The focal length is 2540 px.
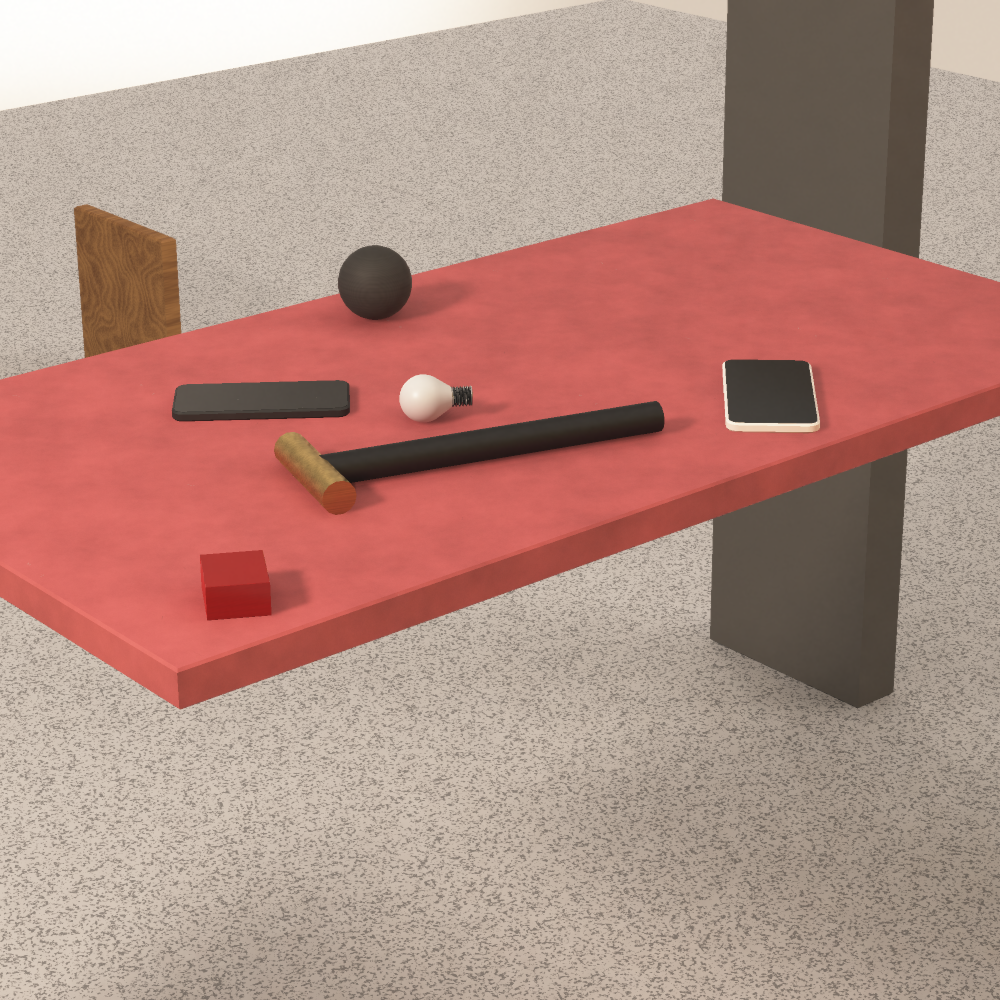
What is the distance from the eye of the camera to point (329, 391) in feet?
6.87

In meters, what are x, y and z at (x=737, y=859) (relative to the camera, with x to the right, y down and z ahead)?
(0.296, 0.448, 3.168)

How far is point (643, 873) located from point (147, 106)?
4.12 m

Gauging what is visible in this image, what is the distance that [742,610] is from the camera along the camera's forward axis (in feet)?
12.05

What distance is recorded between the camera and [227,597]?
67.04 inches

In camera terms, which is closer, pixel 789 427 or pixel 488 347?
pixel 789 427

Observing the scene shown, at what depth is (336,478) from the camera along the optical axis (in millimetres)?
1870

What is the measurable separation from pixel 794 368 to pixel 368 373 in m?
0.36

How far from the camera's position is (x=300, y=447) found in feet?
6.33

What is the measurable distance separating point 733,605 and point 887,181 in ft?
2.38

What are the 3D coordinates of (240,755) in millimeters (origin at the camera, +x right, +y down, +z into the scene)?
(-350, 345, 3428)

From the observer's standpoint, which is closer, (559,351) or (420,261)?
(559,351)

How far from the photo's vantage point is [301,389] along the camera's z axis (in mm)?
2100

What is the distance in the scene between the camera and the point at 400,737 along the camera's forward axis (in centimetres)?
347.3

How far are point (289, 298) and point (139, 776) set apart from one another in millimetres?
2045

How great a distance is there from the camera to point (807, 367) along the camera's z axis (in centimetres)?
214.1

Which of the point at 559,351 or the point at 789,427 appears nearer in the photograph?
the point at 789,427

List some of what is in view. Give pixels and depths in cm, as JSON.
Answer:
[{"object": "ball", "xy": [375, 282], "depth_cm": 225.1}, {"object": "bulb", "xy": [431, 398], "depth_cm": 202.8}]
